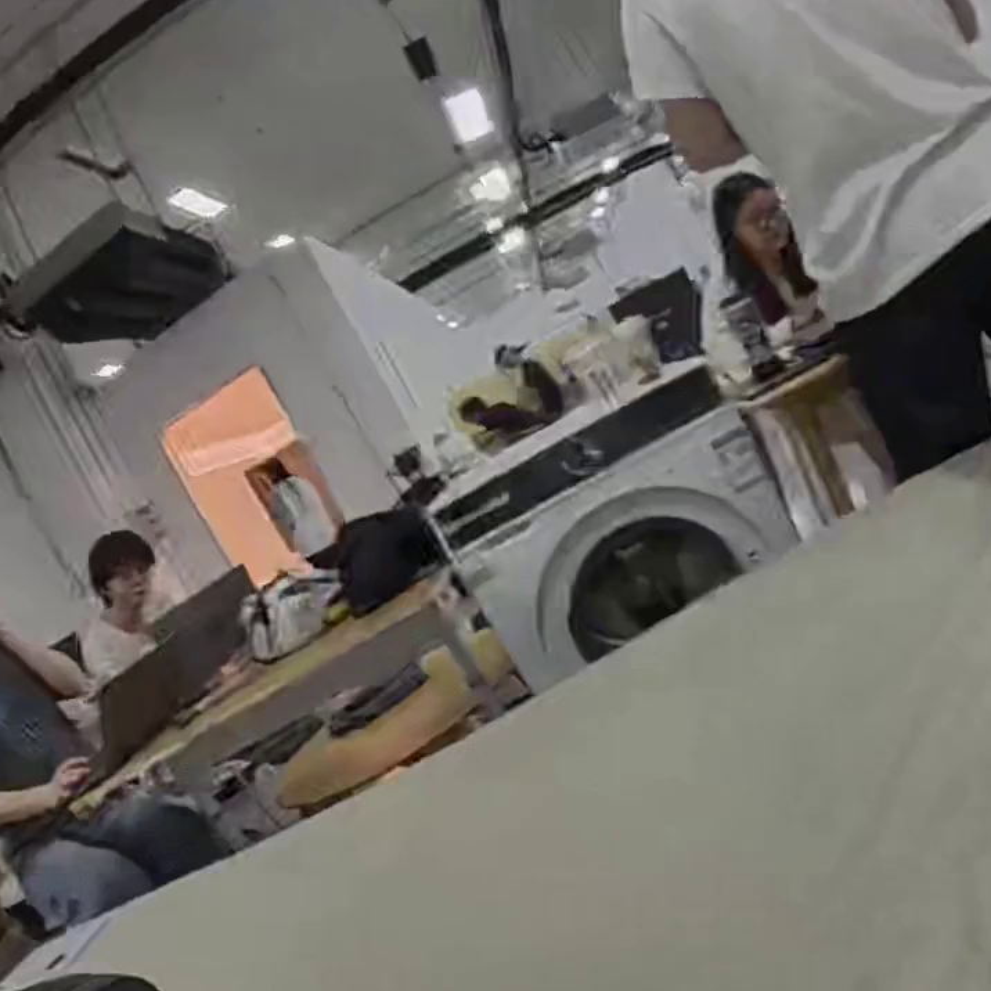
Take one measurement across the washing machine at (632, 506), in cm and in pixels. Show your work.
Physical size ≈ 59.1 cm
Endpoints: (476, 598), (753, 437)
Apparent size = √((753 − 476)² + (598 − 437)²) = 320 px
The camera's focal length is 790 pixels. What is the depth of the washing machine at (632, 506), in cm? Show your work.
Depth = focal length × physical size / apparent size = 790 × 59.1 / 320 = 145.9 cm
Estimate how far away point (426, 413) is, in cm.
679.8
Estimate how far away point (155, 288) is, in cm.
503.1
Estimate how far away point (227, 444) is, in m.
6.007
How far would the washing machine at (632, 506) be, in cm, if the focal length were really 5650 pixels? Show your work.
Depth = focal length × physical size / apparent size = 5650 × 59.1 / 320 = 1043.5 cm
